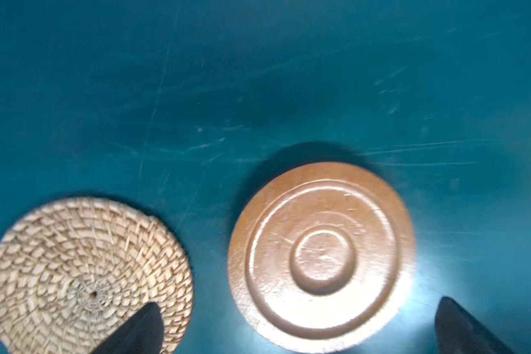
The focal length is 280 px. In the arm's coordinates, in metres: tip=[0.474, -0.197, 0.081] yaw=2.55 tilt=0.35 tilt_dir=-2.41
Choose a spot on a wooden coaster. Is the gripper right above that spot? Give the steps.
Wooden coaster: pixel (321, 256)
Going straight down, the gripper lands at: (284, 230)
Gap right in the image ≈ 0.021 m
Gap up in the image ≈ -0.016 m
Image right, in the arm's axes = (cos(yaw), sin(yaw)) = (cos(2.55), sin(2.55)) = (-0.830, 0.558)
Image up, in the arm's axes = (-sin(yaw), cos(yaw)) = (-0.558, -0.830)
Move = gap right × image right + gap up × image up = 0.021 × (-0.830, 0.558) + (-0.016) × (-0.558, -0.830) = (-0.009, 0.025) m
New position = tip + move = (0.474, -0.197) + (-0.009, 0.025) = (0.465, -0.172) m
Length of the move = √((-0.009)² + 0.025²) = 0.027 m
Lined up (within 0.02 m)? 0.027 ≥ 0.02, so no
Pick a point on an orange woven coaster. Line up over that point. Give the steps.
Orange woven coaster: pixel (87, 282)
Going straight down, the gripper lands at: (284, 230)
Gap right in the image ≈ -0.107 m
Gap up in the image ≈ -0.022 m
Image right, in the arm's axes = (cos(yaw), sin(yaw)) = (cos(2.55), sin(2.55)) = (-0.830, 0.558)
Image up, in the arm's axes = (-sin(yaw), cos(yaw)) = (-0.558, -0.830)
Move = gap right × image right + gap up × image up = -0.107 × (-0.830, 0.558) + (-0.022) × (-0.558, -0.830) = (0.101, -0.041) m
New position = tip + move = (0.474, -0.197) + (0.101, -0.041) = (0.575, -0.238) m
Length of the move = √(0.101² + (-0.041)²) = 0.109 m
Already lined up (within 0.02 m)? 0.109 ≥ 0.02, so no
